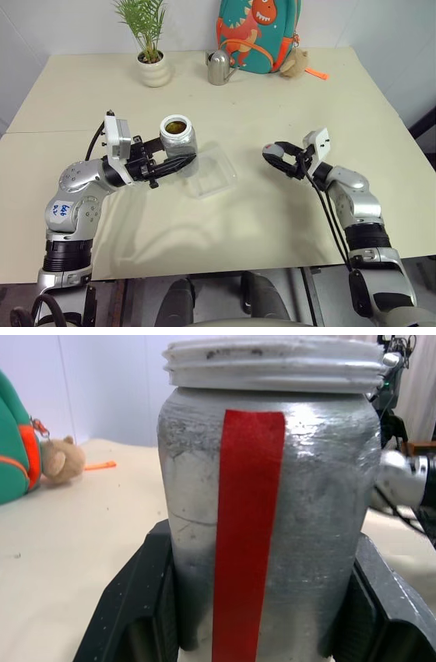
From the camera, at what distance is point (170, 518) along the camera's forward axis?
0.07 meters

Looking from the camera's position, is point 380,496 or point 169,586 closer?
point 169,586

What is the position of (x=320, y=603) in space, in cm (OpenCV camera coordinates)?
(2.1, 2.2, 6.2)

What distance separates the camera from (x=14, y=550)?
357mm

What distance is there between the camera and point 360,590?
6.1 cm

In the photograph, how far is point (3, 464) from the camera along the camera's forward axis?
0.43 m

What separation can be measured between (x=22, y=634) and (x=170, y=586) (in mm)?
252

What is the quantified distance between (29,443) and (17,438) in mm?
17

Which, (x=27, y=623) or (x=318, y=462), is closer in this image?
(x=318, y=462)

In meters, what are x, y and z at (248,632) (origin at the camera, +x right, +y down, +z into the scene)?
(0.006, 0.028, 0.063)

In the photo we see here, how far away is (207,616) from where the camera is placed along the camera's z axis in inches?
2.54

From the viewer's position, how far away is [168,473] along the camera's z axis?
0.06 metres

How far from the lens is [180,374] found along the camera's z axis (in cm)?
6.2

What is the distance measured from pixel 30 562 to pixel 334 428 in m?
0.37

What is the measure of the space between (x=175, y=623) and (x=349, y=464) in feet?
0.17

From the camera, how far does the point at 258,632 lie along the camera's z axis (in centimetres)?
6.3

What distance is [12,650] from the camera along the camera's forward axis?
23.4 cm

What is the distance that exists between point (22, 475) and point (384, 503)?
483 mm

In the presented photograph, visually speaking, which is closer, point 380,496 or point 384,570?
point 384,570

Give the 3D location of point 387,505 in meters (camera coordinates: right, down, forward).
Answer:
(0.179, 0.007, 0.318)

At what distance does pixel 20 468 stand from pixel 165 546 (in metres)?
0.47
